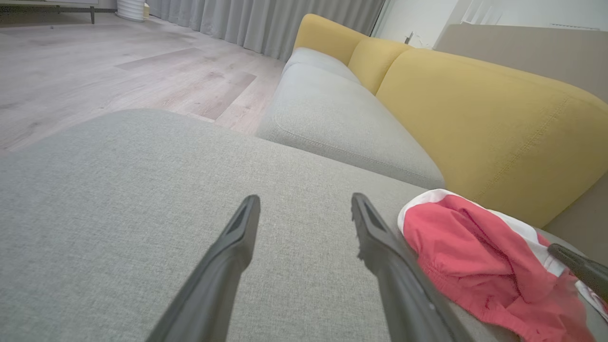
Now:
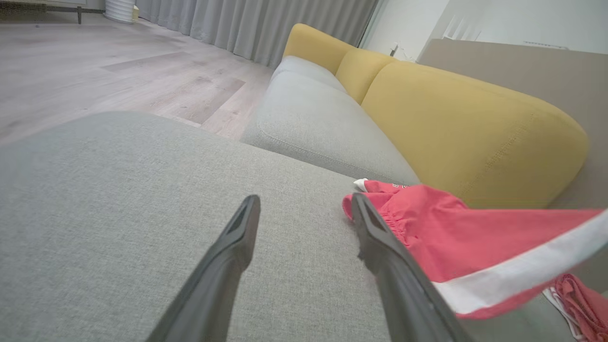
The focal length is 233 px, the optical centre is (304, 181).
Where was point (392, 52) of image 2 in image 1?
[407, 39]
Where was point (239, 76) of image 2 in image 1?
[250, 70]
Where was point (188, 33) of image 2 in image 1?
[198, 29]
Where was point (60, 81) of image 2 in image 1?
[77, 81]
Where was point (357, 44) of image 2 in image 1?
[369, 33]
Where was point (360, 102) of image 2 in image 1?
[374, 93]
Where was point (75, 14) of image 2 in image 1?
[88, 14]
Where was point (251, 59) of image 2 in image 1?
[262, 52]
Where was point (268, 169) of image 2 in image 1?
[288, 165]
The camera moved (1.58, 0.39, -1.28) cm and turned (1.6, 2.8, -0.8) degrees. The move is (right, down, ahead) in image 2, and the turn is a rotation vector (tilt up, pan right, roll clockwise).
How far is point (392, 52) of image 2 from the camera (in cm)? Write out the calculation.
Match in image 1: (407, 39)
Lens distortion: small
With the camera's turn undone = (407, 39) rotated by (-1.6, -2.8, 0.8) degrees = (394, 52)
Shift in x = 394 - 392 = 2 px, too small to triangulate
Estimated depth ≈ 212.6 cm
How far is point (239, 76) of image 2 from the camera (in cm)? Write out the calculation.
Match in image 1: (250, 70)
Lens distortion: small
With the camera's turn undone = (250, 70) rotated by (-1.6, -2.8, 0.8) degrees = (240, 76)
Shift in x = 240 - 239 = 1 px, too small to triangulate
Estimated depth ≈ 232.5 cm
